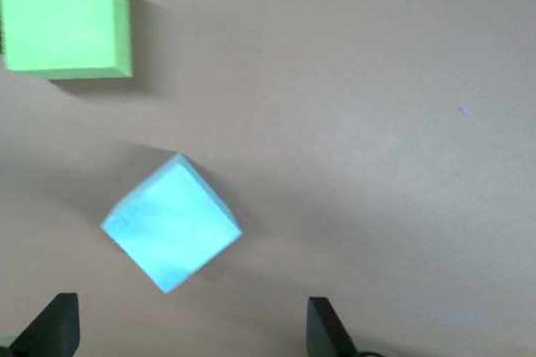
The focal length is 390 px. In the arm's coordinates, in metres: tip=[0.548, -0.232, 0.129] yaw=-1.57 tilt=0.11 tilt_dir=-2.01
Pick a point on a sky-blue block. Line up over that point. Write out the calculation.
Sky-blue block: at (171, 225)
Spot straight below the gripper: (189, 254)
Offset right in the picture ≈ -0.010 m
Offset up in the picture ≈ 0.019 m
Picture right, in the arm's axes = (cos(yaw), sin(yaw)) = (cos(-1.57), sin(-1.57)) = (0.001, -1.000)
Picture up, in the arm's axes = (-sin(yaw), cos(yaw)) = (1.000, 0.001)
Move = offset right · picture right + offset up · picture up = -0.010 · (0.001, -1.000) + 0.019 · (1.000, 0.001) = (0.019, 0.010) m
New position = tip + move = (0.548, -0.232) + (0.019, 0.010) = (0.567, -0.222) m
Distance to move = √(0.019² + 0.010²) = 0.021 m
Already lined up (within 0.02 m)? 0.021 ≥ 0.02, so no
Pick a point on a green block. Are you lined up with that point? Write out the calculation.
Green block: at (64, 4)
Spot straight below the gripper: (189, 254)
Offset right in the picture ≈ -0.063 m
Offset up in the picture ≈ 0.146 m
Picture right, in the arm's axes = (cos(yaw), sin(yaw)) = (cos(-1.57), sin(-1.57)) = (0.001, -1.000)
Picture up, in the arm's axes = (-sin(yaw), cos(yaw)) = (1.000, 0.001)
Move = offset right · picture right + offset up · picture up = -0.063 · (0.001, -1.000) + 0.146 · (1.000, 0.001) = (0.146, 0.063) m
New position = tip + move = (0.548, -0.232) + (0.146, 0.063) = (0.694, -0.169) m
Distance to move = √(0.146² + 0.063²) = 0.159 m
Lined up (within 0.02 m)? 0.159 ≥ 0.02, so no
